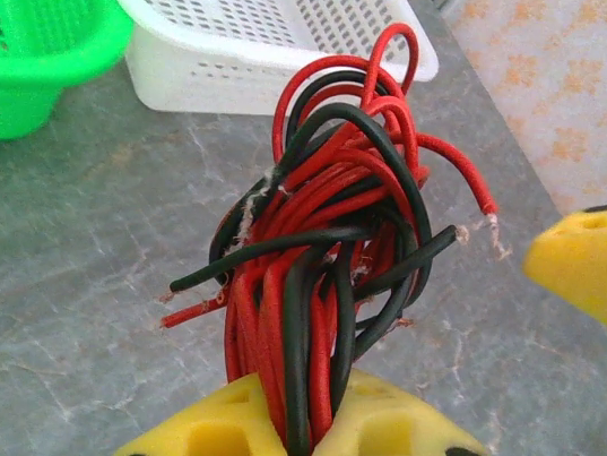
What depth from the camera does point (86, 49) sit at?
8.28 inches

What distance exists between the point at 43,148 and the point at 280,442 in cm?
27.9

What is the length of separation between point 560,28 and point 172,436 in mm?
767

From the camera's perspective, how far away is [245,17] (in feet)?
1.430

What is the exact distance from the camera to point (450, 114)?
1.882 feet

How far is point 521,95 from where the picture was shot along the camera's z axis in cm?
69.5

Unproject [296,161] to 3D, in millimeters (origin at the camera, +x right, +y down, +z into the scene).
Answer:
(-2, -15, 101)

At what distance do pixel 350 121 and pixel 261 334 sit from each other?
47mm

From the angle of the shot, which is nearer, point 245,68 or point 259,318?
point 259,318

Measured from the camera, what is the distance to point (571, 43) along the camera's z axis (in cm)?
63.3

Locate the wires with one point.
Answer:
[331,242]

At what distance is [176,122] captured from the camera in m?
0.341

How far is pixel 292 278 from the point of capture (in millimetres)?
79

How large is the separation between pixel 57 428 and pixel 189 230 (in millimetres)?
138

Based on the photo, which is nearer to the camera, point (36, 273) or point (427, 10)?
point (36, 273)

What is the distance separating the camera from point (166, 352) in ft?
0.849

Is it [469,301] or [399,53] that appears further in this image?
[469,301]

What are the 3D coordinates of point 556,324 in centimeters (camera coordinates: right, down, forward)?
(27.4, 10.4, 47.6)
